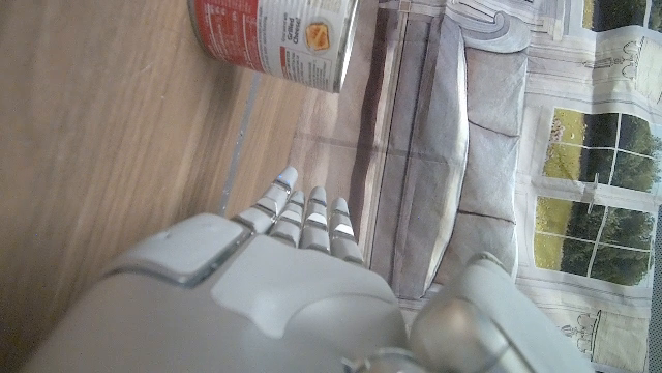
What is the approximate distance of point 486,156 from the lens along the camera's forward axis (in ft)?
1.684

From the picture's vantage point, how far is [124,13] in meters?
0.107

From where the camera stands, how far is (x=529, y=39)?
0.549 metres

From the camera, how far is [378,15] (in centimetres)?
53.1

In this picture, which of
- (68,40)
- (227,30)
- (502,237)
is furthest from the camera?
(502,237)

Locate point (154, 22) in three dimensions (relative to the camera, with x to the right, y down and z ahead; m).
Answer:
(-0.097, -0.085, 0.123)

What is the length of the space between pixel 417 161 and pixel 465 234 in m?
0.181

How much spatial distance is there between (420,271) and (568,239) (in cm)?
35.0

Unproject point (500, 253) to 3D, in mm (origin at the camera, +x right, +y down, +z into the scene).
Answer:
(353, 116, 492)

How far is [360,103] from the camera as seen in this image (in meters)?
0.526

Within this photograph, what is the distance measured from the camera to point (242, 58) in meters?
0.163

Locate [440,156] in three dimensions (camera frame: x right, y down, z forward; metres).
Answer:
(0.228, -0.075, 0.499)

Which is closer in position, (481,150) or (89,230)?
(89,230)

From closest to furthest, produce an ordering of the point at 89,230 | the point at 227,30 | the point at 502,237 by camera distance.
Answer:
1. the point at 89,230
2. the point at 227,30
3. the point at 502,237

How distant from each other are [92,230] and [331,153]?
0.433 metres

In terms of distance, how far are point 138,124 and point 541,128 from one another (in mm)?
719

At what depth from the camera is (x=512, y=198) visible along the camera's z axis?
0.525 meters

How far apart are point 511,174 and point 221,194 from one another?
1.981 ft

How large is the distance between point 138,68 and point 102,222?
7.6 cm

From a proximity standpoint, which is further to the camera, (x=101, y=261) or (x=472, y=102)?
(x=472, y=102)

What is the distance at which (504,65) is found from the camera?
1.775 ft

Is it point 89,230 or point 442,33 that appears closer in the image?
point 89,230

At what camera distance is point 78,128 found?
100 millimetres
